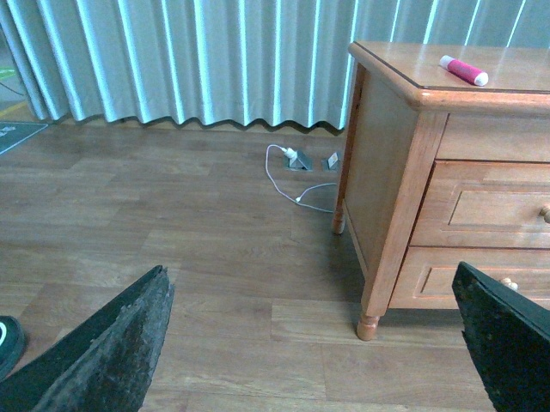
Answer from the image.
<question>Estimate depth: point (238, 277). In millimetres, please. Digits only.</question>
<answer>861</answer>
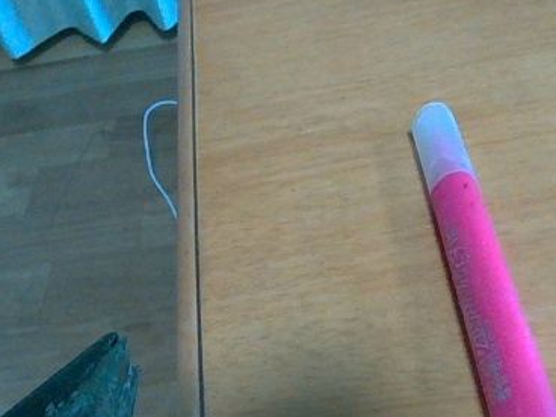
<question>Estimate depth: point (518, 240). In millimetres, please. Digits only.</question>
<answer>183</answer>
